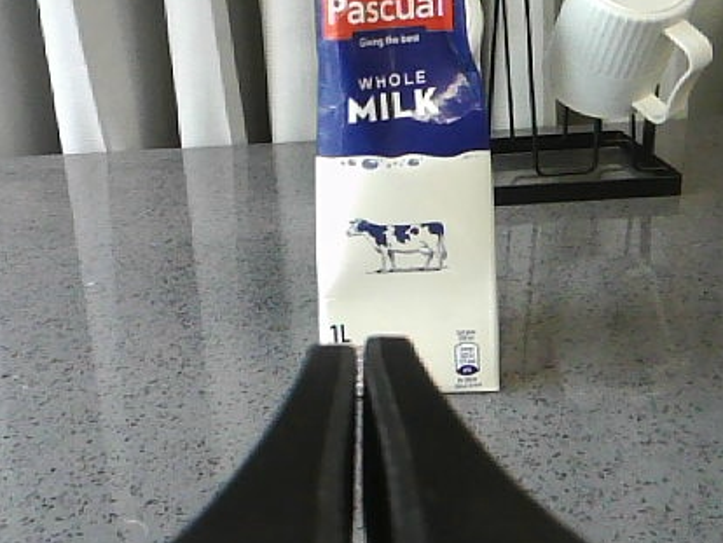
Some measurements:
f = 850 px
In this picture, how far from the camera is the milk located at column 402, row 147 in centimetres? Answer in JSON.
=> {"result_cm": 31.8}
Tell me which of the point at column 192, row 529 and the point at column 75, row 117 sits nearer to the lens. Answer in JSON.
=> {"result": "point at column 192, row 529"}
How far is the point at column 540, row 384 from where the picture was taken in centimetres? Answer in JSON.
=> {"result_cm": 37.0}
Could you check which is nearer to the camera, the point at column 238, row 325 or the point at column 56, row 472? Answer in JSON.
=> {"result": "point at column 56, row 472"}
I want to know how far the point at column 430, row 46 is from the camera. (Unit: centimetres) Answer in JSON.
=> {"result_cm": 31.3}
Depth estimate for the point at column 123, row 367, please. (Unit: centimetres) Answer in JSON.
=> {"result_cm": 40.9}
